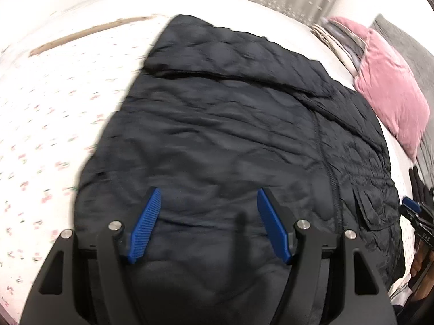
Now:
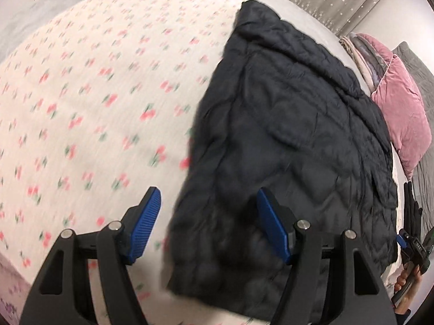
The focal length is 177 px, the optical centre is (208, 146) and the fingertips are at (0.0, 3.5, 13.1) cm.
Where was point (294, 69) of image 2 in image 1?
[214, 93]
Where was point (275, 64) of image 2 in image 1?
[181, 96]
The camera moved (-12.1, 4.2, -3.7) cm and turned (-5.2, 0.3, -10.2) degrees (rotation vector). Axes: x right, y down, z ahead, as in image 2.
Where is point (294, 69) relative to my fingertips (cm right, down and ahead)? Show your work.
Same point in image 1: (214, 93)
Lens distortion: too large to triangulate
Depth by eye ~ 24.2 cm
Right of the camera ~ 13.9 cm
Down from the camera ~ -12.4 cm
Offset = (right, down, depth) - fingertips = (13.9, -12.4, 24.2) - (0.0, 3.5, 13.1) = (13.9, -15.9, 11.1) cm
Between the fingers? no
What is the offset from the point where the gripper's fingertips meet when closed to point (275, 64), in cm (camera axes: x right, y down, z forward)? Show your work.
Same point in image 1: (181, 96)
Lens distortion: too large to triangulate
Depth by eye ~ 23.2 cm
Right of the camera ~ 10.1 cm
Down from the camera ~ -12.4 cm
Offset = (right, down, depth) - fingertips = (10.1, -12.4, 23.2) - (0.0, 3.5, 13.1) = (10.1, -15.9, 10.1) cm
Between the fingers? no
